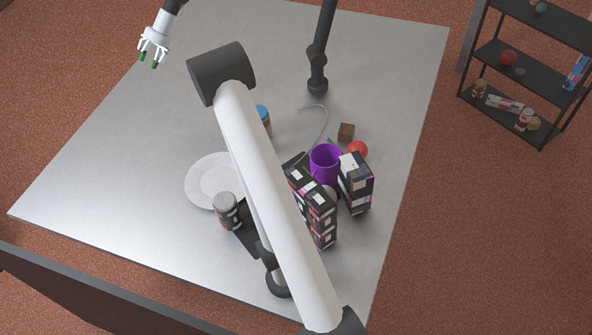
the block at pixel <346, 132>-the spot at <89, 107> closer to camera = The block at pixel <346, 132>.
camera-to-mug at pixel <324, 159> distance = 4.4 feet.
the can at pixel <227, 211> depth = 3.8 feet.
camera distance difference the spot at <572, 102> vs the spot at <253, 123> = 4.3 feet.
